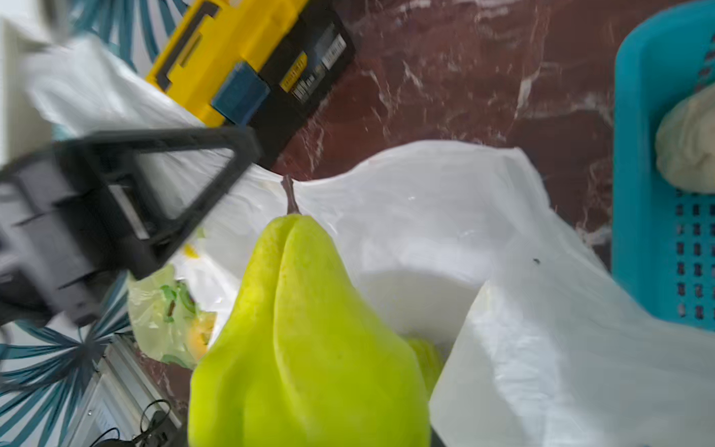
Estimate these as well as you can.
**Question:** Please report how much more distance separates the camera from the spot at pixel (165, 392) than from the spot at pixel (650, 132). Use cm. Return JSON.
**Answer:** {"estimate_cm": 18.8}

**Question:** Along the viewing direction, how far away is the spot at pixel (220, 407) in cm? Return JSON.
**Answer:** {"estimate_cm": 6.8}

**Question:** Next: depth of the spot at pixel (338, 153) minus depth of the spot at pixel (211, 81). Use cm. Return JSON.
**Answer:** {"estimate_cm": 9.5}

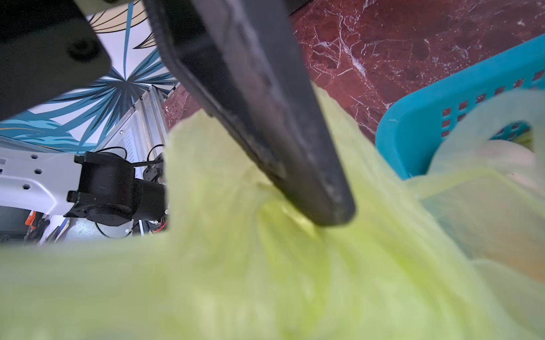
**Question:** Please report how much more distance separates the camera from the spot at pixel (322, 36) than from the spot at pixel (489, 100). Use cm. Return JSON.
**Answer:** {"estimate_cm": 19.2}

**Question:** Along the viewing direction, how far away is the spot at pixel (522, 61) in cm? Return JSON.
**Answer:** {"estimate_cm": 13.2}

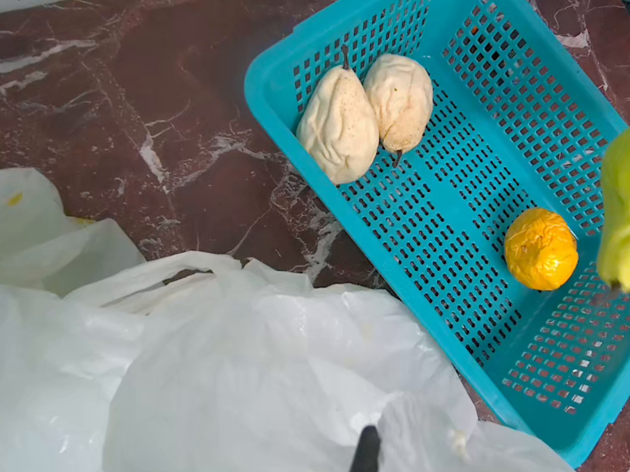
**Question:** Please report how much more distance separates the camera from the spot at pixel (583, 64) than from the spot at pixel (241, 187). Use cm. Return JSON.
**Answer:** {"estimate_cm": 8.2}

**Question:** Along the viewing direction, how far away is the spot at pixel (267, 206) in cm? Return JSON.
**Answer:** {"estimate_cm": 37.3}

